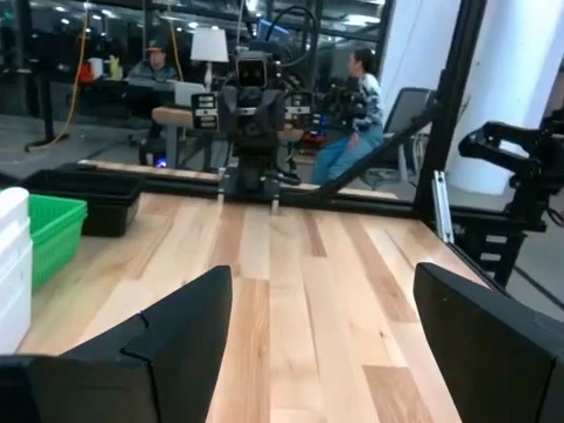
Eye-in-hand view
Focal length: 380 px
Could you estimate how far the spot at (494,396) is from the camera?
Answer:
0.071 meters
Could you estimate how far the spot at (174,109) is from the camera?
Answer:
2.021 meters
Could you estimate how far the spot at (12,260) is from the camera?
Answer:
0.307 meters
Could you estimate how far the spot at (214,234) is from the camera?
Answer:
0.613 meters
